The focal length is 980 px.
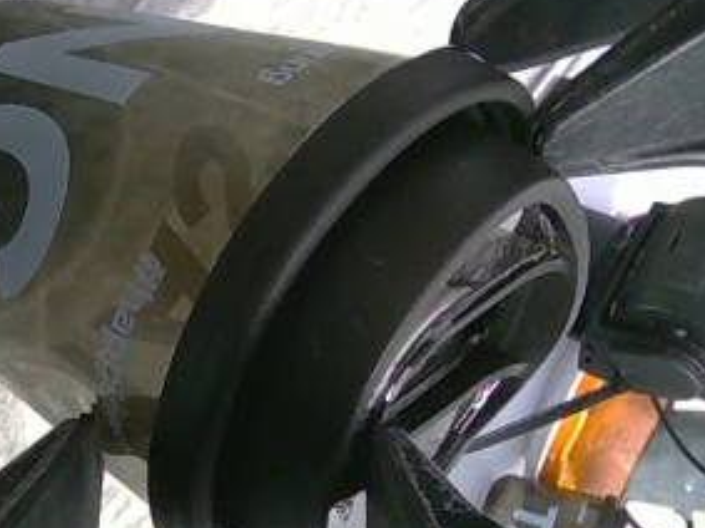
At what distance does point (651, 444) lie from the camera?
83.0 centimetres

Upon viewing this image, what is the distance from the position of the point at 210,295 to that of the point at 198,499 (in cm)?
2.7

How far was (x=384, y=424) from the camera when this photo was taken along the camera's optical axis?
135mm

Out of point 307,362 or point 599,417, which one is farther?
point 599,417

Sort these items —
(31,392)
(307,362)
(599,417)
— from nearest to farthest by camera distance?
(307,362) → (31,392) → (599,417)

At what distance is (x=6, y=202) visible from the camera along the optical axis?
143mm

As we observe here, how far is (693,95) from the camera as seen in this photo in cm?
15.4

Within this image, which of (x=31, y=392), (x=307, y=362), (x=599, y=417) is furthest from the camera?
(x=599, y=417)

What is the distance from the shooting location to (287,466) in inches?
4.85

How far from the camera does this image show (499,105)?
14.5 centimetres

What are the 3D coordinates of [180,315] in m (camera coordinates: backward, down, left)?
(-0.124, 0.007, 0.022)

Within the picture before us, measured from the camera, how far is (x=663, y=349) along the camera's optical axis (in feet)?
1.380

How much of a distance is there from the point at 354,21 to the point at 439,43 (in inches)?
2.97

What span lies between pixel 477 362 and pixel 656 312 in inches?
11.20

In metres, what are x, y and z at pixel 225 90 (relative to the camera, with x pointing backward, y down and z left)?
(-0.136, -0.024, 0.018)

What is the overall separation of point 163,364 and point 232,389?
0.012m

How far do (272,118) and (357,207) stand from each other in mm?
17

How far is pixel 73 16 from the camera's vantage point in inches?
6.76

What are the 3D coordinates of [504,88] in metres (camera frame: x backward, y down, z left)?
(-0.141, -0.024, -0.021)

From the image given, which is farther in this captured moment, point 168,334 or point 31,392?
point 31,392

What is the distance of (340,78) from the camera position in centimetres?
13.3

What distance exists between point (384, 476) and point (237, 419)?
2.0 cm
